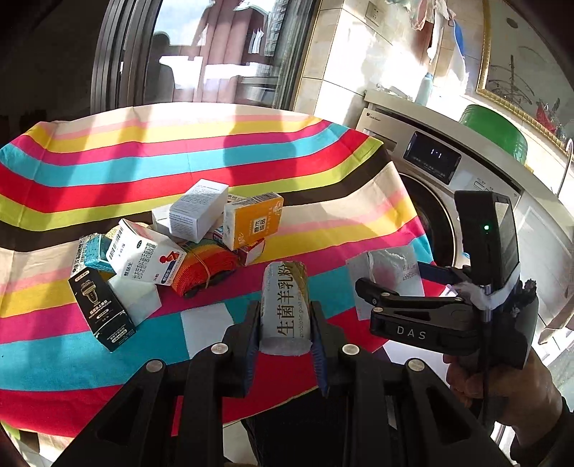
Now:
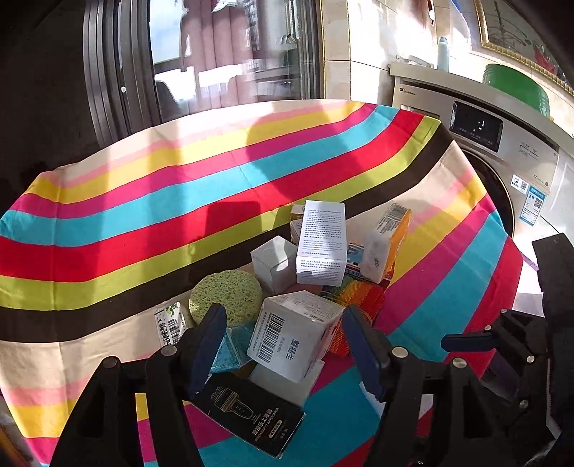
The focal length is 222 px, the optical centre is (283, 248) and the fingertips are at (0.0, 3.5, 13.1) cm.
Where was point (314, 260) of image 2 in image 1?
[176, 214]
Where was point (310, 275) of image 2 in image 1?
[174, 227]
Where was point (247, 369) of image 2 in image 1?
[109, 275]
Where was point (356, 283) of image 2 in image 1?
[213, 245]
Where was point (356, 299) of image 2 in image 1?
[204, 254]
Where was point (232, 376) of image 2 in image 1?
[98, 274]
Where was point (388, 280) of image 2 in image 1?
[245, 252]
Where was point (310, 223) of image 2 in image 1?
[191, 193]
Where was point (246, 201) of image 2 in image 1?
[180, 181]
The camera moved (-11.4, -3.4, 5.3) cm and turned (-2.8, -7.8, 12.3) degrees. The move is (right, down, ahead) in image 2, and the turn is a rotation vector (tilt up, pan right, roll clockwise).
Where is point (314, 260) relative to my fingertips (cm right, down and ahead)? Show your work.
In image 1: (176, 214)
Lens distortion: too large to triangulate
Depth by eye: about 17.4 cm
Right of the camera = (x - centre x) * depth / focal length = (314 - 283) * 17.4 / 222 = 2.4 cm
Down from the camera = (y - centre y) * depth / focal length = (260 - 248) * 17.4 / 222 = 0.9 cm
Offset = (right, down, depth) - fingertips = (2.4, 0.9, 17.4) - (0.0, 3.5, 13.1) = (2.4, -2.6, 4.3) cm
Between the fingers? no
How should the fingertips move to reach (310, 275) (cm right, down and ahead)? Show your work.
In image 1: (174, 227)
Lens distortion: too large to triangulate
Depth by eye: about 18.8 cm
Right of the camera = (x - centre x) * depth / focal length = (310 - 283) * 18.8 / 222 = 2.3 cm
Down from the camera = (y - centre y) * depth / focal length = (275 - 248) * 18.8 / 222 = 2.3 cm
Offset = (right, down, depth) - fingertips = (2.3, 2.3, 18.8) - (0.0, 3.5, 13.1) = (2.3, -1.2, 5.7) cm
Between the fingers? no
